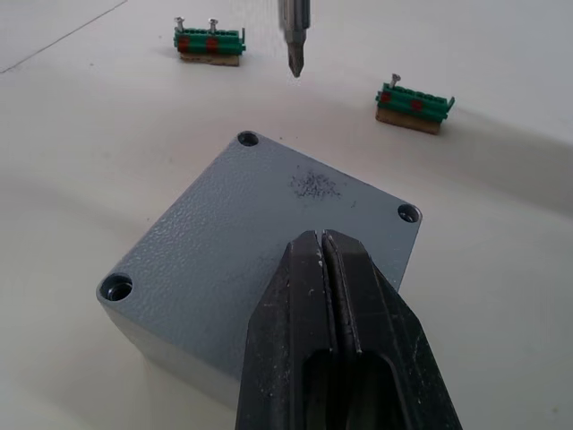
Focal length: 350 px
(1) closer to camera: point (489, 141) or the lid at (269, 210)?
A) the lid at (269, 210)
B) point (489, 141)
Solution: A)
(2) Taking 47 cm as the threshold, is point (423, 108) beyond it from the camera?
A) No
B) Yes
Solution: A)
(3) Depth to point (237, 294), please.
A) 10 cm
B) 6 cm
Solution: A)
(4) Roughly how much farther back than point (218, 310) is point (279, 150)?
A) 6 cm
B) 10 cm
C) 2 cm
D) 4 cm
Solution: D)
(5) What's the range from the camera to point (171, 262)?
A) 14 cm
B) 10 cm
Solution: B)
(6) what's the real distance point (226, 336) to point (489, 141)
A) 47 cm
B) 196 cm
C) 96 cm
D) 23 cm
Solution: D)
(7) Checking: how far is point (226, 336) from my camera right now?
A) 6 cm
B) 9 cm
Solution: B)
